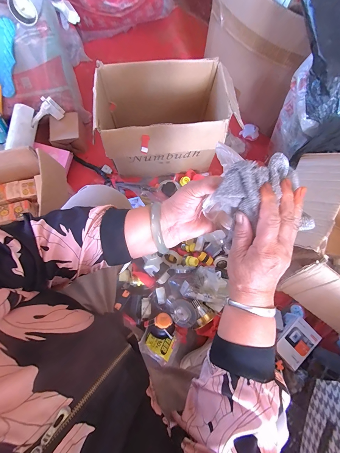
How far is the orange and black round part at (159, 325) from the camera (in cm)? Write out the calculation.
Endpoints: (161, 312), (161, 339)
Actual span ≈ 8.8 cm
Span in the image = 339 − 312 = 27 px
Focal length ≈ 220 px
Distance = focal length × actual span / span in the image = 220 × 8.8 / 27 = 71.7 cm
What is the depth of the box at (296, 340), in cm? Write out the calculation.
Endpoints: (310, 325), (282, 359)
Actual span ≈ 14.4 cm
Span in the image = √((310 − 282)² + (359 − 325)²) = 44 px
Distance = focal length × actual span / span in the image = 220 × 14.4 / 44 = 72.0 cm
